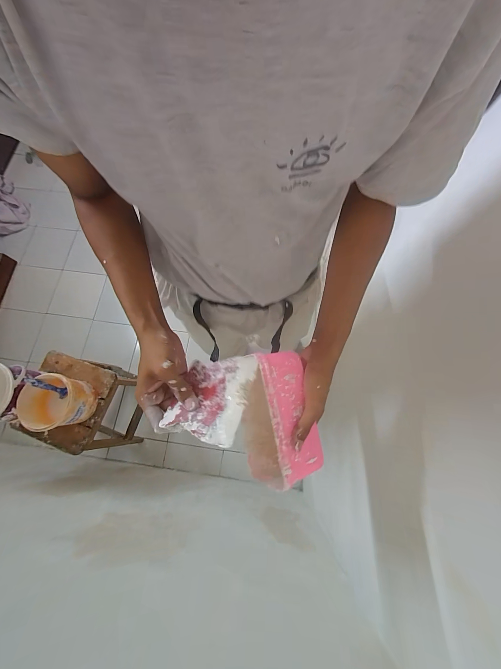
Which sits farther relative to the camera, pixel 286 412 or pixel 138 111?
pixel 286 412

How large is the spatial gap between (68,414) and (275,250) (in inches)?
30.94

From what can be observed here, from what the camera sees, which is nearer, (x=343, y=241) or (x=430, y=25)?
(x=430, y=25)

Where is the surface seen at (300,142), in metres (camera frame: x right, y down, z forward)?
(0.041, -0.156, 0.211)

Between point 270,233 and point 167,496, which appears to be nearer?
point 270,233

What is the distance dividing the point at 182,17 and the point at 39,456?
5.078 ft

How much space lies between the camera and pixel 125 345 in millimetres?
1675

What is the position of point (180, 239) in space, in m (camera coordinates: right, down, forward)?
(-0.098, -0.133, 0.364)

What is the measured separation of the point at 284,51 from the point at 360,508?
2.614ft

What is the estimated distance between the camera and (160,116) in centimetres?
18.4

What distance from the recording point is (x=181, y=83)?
167 millimetres

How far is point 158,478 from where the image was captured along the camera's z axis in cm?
107.3

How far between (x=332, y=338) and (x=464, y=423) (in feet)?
0.725

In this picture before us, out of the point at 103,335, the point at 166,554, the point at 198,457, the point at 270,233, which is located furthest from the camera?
the point at 103,335

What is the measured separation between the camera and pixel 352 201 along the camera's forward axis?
0.380m

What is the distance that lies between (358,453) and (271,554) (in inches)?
15.20

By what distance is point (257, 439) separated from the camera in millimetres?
429

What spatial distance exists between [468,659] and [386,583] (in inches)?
7.55

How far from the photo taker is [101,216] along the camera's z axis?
0.379m

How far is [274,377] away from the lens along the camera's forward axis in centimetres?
35.4

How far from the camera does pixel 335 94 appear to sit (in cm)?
18.1

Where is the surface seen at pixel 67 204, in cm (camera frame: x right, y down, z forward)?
(-137.0, -97.4, 194.9)

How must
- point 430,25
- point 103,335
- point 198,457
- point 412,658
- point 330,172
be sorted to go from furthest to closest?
point 103,335 → point 198,457 → point 412,658 → point 330,172 → point 430,25
